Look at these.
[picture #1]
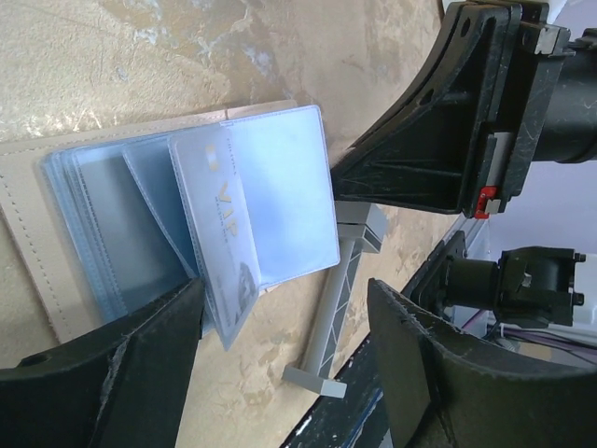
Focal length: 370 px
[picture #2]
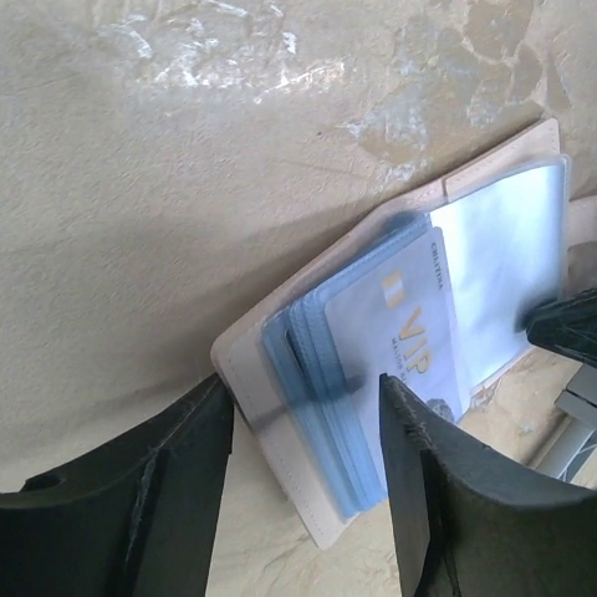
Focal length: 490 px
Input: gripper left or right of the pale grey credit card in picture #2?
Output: left
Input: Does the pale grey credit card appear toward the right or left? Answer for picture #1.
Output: left
